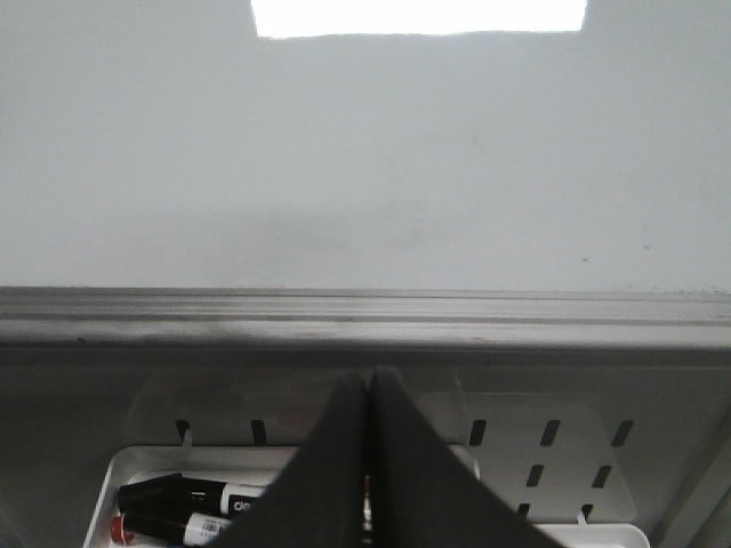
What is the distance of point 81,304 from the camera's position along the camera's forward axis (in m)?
0.20

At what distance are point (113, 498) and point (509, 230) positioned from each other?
0.839ft

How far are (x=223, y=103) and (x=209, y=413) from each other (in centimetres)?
18.1

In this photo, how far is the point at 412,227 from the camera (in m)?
0.20

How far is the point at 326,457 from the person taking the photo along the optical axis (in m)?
0.08

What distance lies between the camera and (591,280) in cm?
20.0

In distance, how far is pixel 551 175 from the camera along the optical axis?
0.669 ft

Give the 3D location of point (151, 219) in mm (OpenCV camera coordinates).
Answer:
(-78, -15, 201)

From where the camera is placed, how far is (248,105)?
0.20 metres

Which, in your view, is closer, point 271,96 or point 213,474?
point 271,96

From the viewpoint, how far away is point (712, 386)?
277 mm

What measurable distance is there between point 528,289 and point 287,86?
11.4 centimetres

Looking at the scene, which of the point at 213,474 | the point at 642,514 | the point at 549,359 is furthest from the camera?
the point at 642,514

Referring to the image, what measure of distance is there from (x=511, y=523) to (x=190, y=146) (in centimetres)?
17.6

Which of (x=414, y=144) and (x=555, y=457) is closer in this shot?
(x=414, y=144)

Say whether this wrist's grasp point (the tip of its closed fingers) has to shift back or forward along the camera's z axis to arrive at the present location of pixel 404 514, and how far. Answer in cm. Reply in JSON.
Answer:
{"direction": "back", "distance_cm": 5.1}

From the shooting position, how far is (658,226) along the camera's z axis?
20.2 cm

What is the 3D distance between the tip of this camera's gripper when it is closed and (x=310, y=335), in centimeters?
8.0

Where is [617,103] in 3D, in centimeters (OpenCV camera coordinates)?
(9.1, -5.8, 20.7)

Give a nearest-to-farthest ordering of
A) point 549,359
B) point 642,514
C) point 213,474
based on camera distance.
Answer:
point 549,359
point 213,474
point 642,514

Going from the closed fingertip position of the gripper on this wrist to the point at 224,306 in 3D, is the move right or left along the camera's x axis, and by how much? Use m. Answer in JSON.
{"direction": "left", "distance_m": 0.052}

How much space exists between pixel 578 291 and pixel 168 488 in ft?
0.75

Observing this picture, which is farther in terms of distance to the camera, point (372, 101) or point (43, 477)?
point (43, 477)

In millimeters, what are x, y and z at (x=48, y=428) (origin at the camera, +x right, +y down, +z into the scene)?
(-177, 92, 311)

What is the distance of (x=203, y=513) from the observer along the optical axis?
0.931 ft

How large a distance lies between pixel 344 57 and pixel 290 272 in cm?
8.1

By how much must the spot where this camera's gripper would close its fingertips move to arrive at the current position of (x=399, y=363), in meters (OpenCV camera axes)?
(0.010, 0.006, 0.091)
